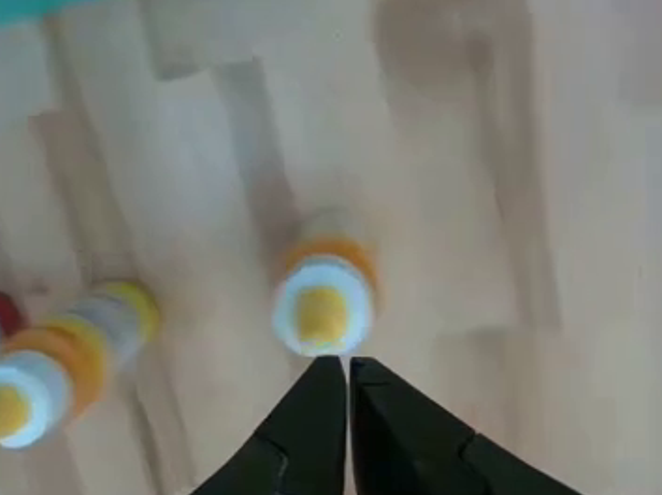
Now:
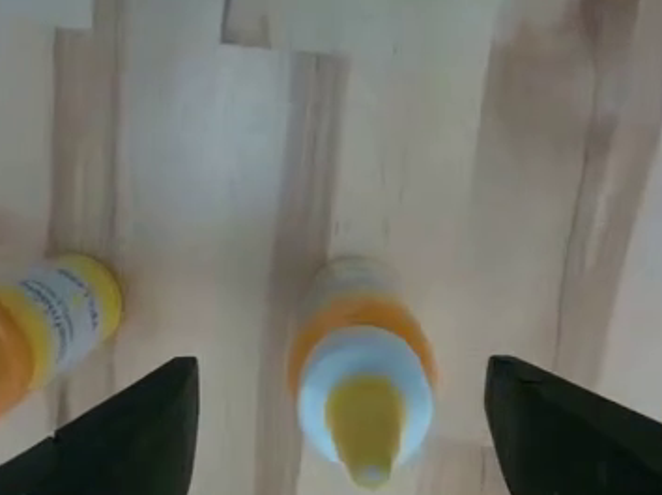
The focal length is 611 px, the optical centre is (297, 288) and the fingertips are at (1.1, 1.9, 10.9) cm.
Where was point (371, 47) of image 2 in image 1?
[275, 44]
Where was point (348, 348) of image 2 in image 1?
[299, 274]
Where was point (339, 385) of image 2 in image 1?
[294, 299]
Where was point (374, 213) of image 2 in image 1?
[324, 172]
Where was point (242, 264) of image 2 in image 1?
[234, 245]
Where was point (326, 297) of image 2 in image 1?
[294, 247]
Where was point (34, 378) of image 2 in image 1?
[101, 377]
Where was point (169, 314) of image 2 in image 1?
[192, 303]
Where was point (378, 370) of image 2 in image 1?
[321, 281]
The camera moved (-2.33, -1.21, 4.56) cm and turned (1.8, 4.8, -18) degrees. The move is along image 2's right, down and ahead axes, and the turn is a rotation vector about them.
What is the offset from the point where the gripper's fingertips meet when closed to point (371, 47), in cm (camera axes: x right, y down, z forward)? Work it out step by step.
Match in image 1: (275, 44)
Lens distortion: small
With the camera's turn undone = (275, 44) rotated by (-1.8, -4.8, 18) degrees = (298, 63)
Disparity in x = 298 - 371 = -73 px
Pixels from centre = 298 - 297 = 1 px
Depth = (focal length * move right - pixels from centre * move ahead) / disparity = (611 * (-2.33) - 1 * 4.56) / (-73) = (-1423.63 - 4.56) / (-73) = -1428.19 / (-73) = 19.6 cm
Right of the camera = (x - centre x) * depth / focal length = (371 - 297) * 19.6 / 611 = 2.4 cm
Down from the camera = (y - centre y) * depth / focal length = (47 - 288) * 19.6 / 611 = -7.7 cm
From the fingertips = (right, down, depth) - fingertips = (2.4, -7.7, 19.6) - (1.1, 1.9, 10.9) = (1.3, -9.6, 8.7) cm
Between the fingers? no
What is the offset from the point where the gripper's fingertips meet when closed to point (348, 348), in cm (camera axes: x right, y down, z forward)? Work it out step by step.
Match in image 1: (299, 274)
Lens distortion: small
With the camera's turn undone = (299, 274) rotated by (-1.8, -4.8, 18) degrees = (250, 286)
Disparity in x = 250 - 348 = -98 px
Pixels from centre = 250 - 297 = -47 px
Depth = (focal length * move right - pixels from centre * move ahead) / disparity = (611 * (-2.33) - (-47) * 4.56) / (-98) = (-1423.63 - (-214.32)) / (-98) = -1209.31 / (-98) = 12.3 cm
Right of the camera = (x - centre x) * depth / focal length = (348 - 297) * 12.3 / 611 = 1.0 cm
Down from the camera = (y - centre y) * depth / focal length = (348 - 288) * 12.3 / 611 = 1.2 cm
From the fingertips = (right, down, depth) - fingertips = (1.0, 1.2, 12.3) - (1.1, 1.9, 10.9) = (-0.1, -0.7, 1.4) cm
Between the fingers? no
